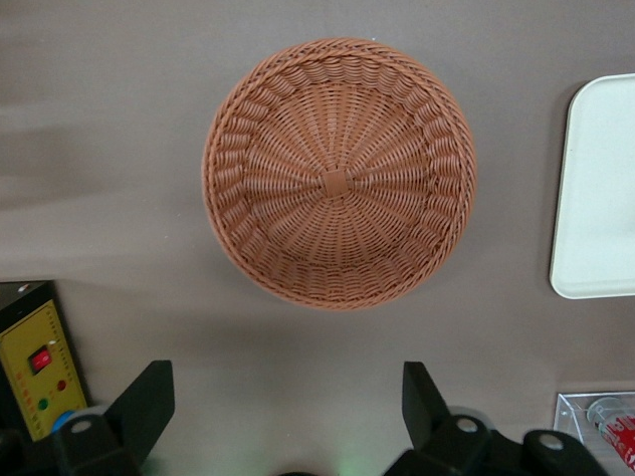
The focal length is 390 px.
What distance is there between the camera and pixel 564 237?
0.48 meters

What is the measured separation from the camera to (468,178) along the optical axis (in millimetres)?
405

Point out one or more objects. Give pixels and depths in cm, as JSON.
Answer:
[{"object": "tray", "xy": [599, 188], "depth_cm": 45.8}, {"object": "basket", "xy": [338, 172], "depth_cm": 45.5}]

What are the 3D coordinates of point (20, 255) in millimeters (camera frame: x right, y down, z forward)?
(-399, 24, 523)

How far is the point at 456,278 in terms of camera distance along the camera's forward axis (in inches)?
19.88

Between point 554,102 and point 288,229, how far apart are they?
33.4 cm

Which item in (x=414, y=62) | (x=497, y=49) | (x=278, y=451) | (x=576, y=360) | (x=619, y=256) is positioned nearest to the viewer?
(x=414, y=62)

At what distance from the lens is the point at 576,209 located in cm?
46.7

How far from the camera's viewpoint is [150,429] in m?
0.13

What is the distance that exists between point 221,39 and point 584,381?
0.65 m

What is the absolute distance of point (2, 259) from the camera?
20.71 inches

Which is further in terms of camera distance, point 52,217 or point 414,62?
point 52,217

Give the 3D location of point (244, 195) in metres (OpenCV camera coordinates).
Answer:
(-0.087, -0.051, 0.466)

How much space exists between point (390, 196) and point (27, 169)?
1.469 feet

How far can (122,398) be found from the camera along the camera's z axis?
0.388 feet

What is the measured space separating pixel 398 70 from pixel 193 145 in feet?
0.81

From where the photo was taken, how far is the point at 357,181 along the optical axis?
18.00 inches

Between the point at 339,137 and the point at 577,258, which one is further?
the point at 577,258
